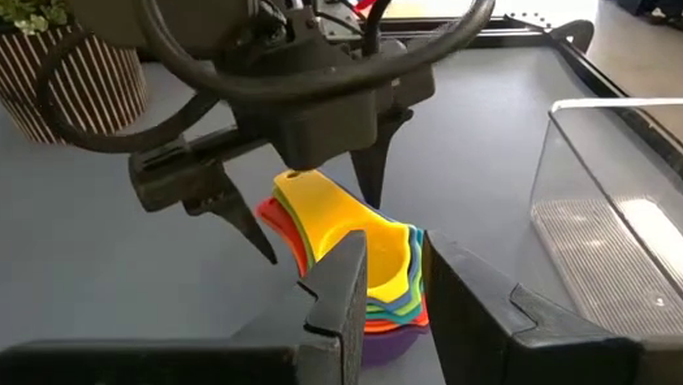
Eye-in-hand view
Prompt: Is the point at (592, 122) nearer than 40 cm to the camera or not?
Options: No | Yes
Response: Yes

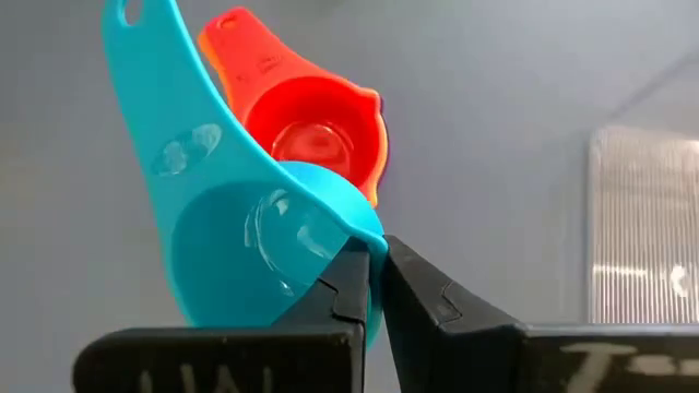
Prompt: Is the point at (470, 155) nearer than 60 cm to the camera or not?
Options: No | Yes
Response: Yes

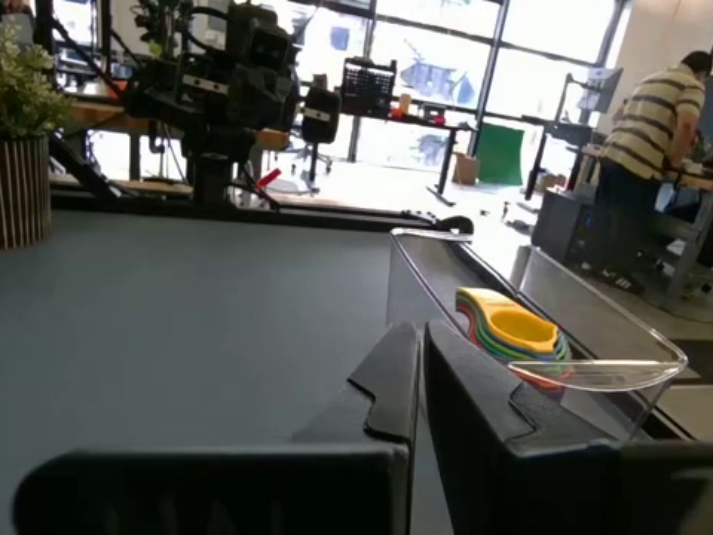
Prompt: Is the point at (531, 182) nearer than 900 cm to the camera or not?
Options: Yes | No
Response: Yes

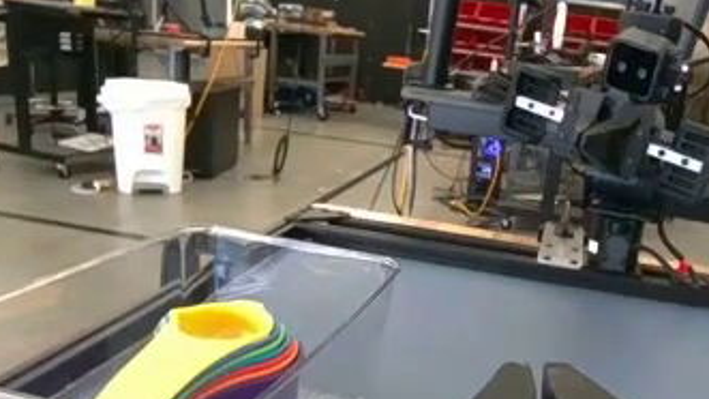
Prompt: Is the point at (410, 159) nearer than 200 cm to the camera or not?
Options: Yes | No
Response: Yes

